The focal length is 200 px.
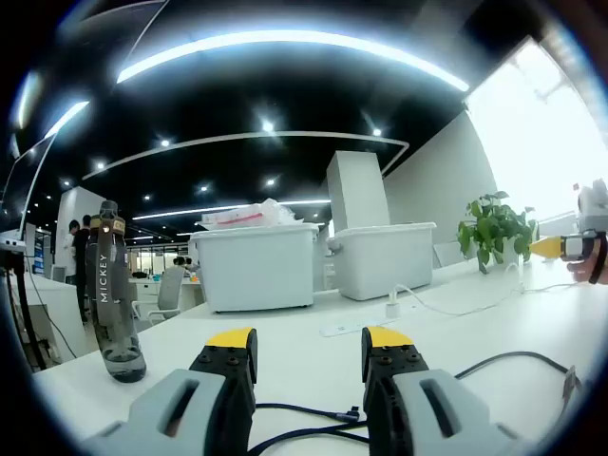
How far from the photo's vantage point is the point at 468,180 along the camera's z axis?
2.085m

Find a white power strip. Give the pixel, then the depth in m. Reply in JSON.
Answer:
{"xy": [351, 329], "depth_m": 0.384}

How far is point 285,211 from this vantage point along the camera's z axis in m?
0.722

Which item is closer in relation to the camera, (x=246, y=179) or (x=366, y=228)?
(x=366, y=228)

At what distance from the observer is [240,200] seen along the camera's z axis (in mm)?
4958

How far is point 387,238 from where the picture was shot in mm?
644

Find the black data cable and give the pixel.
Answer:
(344, 416)

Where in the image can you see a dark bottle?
(112,294)

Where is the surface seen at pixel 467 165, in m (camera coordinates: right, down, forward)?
(2.209, -0.924, 2.060)

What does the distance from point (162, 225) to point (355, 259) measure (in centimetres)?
620.5

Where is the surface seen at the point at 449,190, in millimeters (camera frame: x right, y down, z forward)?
(2139, -631, 2498)

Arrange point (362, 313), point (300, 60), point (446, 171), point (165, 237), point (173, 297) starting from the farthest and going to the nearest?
1. point (165, 237)
2. point (446, 171)
3. point (300, 60)
4. point (173, 297)
5. point (362, 313)

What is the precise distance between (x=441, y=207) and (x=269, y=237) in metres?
3.103

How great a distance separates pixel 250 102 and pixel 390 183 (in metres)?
3.449

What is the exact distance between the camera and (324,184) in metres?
4.675

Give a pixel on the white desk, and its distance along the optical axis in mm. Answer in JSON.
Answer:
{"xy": [285, 332], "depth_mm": 402}

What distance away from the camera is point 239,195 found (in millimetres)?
4692

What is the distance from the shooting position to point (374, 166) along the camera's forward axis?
3.207 metres

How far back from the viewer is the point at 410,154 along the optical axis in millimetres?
3418

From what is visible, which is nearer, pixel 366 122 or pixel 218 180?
pixel 366 122

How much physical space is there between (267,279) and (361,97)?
2.624 metres
